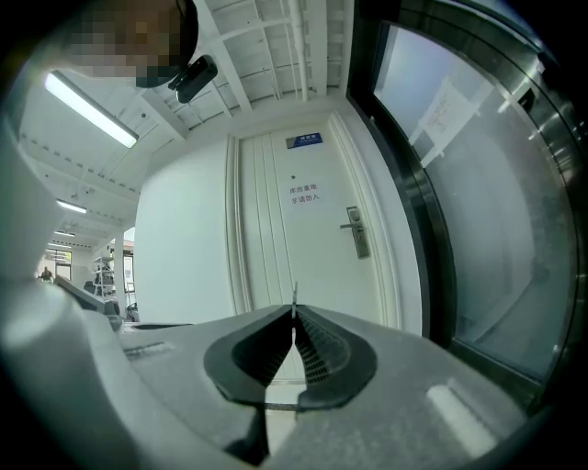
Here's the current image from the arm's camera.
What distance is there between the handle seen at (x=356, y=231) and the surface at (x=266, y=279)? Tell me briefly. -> Best guess: 25 inches.
